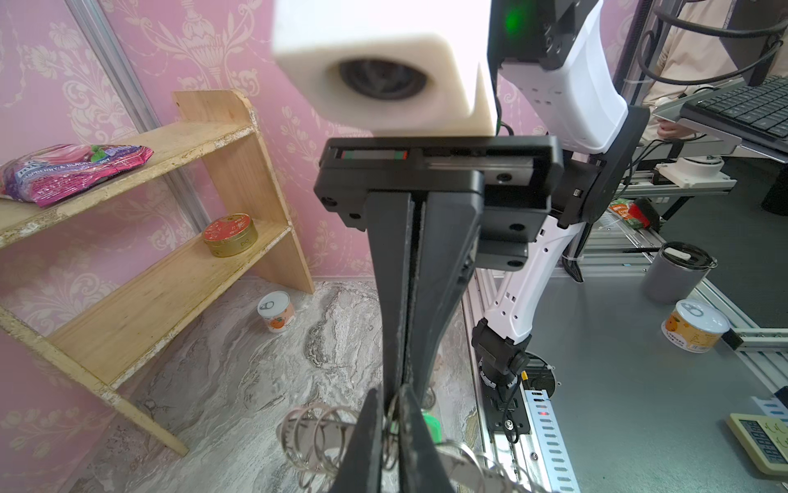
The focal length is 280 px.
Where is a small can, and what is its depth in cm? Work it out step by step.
Position in the image: (275, 307)
Endpoints: (267, 294), (287, 325)
Span in the image = √((287 - 267)² + (325 - 294)²) = 37 px
Real span ≈ 8.9 cm
Depth = focal length × real span / span in the image = 280 × 8.9 / 37 = 67.4 cm
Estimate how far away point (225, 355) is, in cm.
64.6
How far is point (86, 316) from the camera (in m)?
0.475
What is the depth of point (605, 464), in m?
0.429
